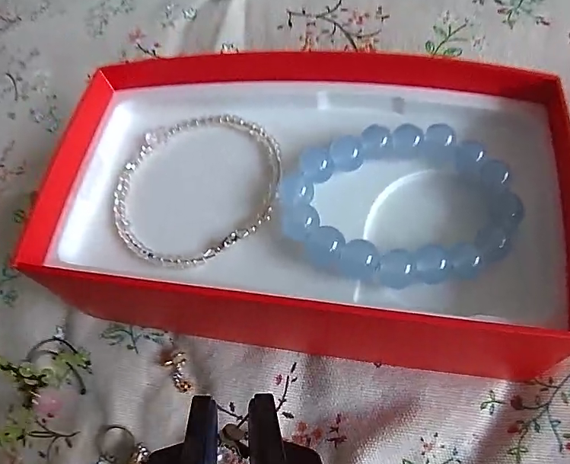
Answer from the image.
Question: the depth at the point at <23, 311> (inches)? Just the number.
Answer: 7.7

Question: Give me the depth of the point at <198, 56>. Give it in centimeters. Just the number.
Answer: 16.9

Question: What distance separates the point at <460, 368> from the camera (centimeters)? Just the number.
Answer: 14.6

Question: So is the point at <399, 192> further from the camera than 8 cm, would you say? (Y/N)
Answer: Y

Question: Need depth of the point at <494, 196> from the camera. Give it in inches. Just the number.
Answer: 5.5

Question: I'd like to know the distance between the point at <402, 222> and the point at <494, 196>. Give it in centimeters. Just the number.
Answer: 3.2

